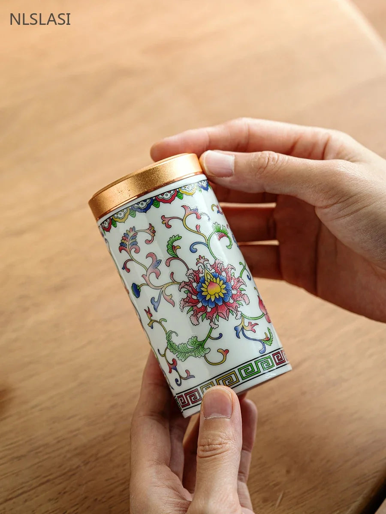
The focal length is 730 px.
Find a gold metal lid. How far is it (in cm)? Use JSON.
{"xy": [144, 182], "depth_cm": 29.6}
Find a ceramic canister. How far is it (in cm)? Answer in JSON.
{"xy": [188, 281], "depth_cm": 29.7}
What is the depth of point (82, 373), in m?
0.357
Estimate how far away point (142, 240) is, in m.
0.298
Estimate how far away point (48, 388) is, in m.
0.352
